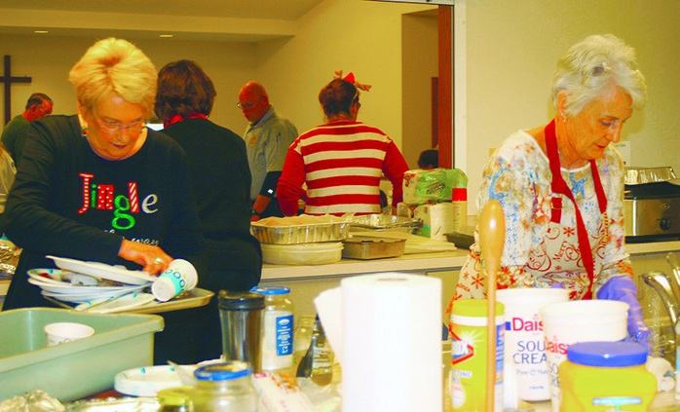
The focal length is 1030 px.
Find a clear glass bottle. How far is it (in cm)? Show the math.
Location: (277, 328)
Edge pixels: (275, 286), (278, 371)
Size in pixels = sqrt((278 - 275)^2 + (371 - 286)^2) = 85 px
Actual size: about 14.8 cm
Distance = focal length * actual size / size in pixels = 1030 * 14.8 / 85 = 179.3 cm
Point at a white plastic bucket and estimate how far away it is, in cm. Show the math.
Location: (527, 340)
Edge pixels: (527, 288), (528, 400)
Size in pixels = sqrt((528 - 527)^2 + (400 - 288)^2) = 112 px
Actual size: about 17.7 cm
Distance = focal length * actual size / size in pixels = 1030 * 17.7 / 112 = 162.8 cm
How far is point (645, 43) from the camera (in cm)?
426.4
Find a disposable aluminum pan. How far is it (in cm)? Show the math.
Location: (301, 233)
Edge pixels: (253, 235), (349, 231)
Size in pixels = sqrt((349 - 253)^2 + (235 - 231)^2) = 96 px
Actual size: about 29.3 cm
Distance = focal length * actual size / size in pixels = 1030 * 29.3 / 96 = 314.4 cm
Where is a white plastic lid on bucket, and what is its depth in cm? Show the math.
Location: (586, 319)
Edge pixels: (541, 318), (626, 320)
Size in pixels = sqrt((626 - 541)^2 + (320 - 318)^2) = 85 px
Actual size: about 12.9 cm
Distance = focal length * actual size / size in pixels = 1030 * 12.9 / 85 = 156.3 cm
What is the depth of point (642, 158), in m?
4.268
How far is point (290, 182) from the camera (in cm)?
373.8
